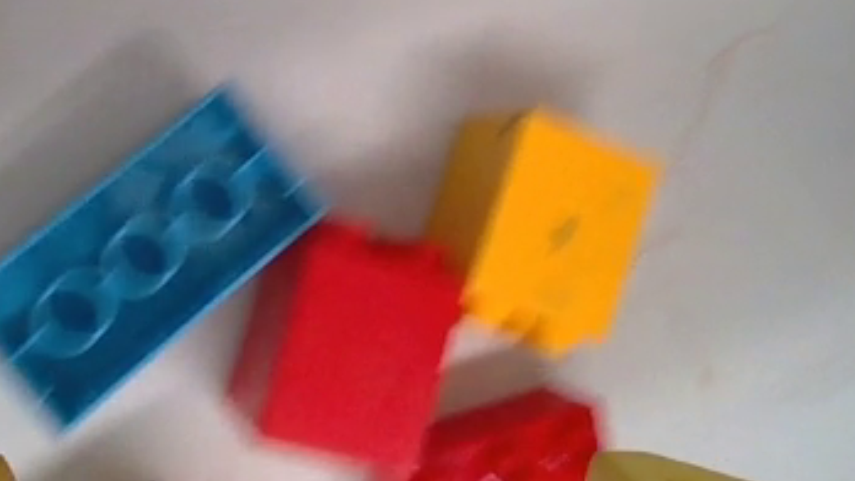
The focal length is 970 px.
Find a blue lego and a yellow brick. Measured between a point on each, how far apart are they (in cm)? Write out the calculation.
Blue lego: pixel (202, 207), depth ≈ 18.2 cm
Yellow brick: pixel (541, 207), depth ≈ 18.6 cm
Gap across the image ≈ 6.5 cm
Depth gap = 18.6 - 18.2 = 0.4 cm
Straight-line distance = sqrt(gap across the image^2 + depth gap^2) = sqrt(6.5^2 + 0.4^2) = 6.5 cm
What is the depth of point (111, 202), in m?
0.178
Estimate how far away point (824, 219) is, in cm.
24.0
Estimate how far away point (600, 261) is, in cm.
18.9
